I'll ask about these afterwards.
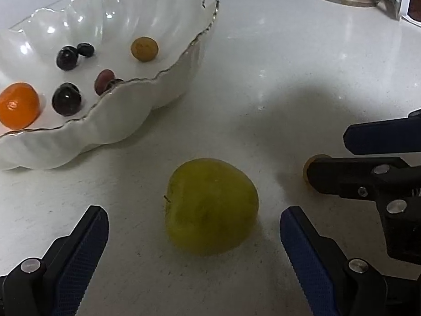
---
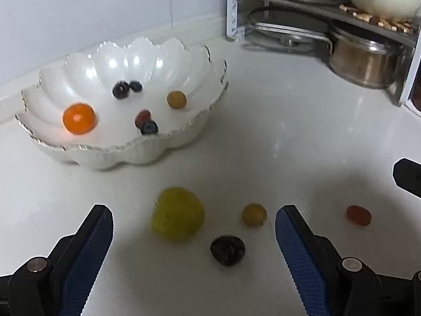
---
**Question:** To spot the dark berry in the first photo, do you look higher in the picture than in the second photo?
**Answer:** yes

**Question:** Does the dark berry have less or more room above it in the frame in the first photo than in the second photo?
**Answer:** less

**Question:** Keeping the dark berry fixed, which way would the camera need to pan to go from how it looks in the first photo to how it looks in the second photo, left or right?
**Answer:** left

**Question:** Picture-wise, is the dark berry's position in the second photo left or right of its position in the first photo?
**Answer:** right

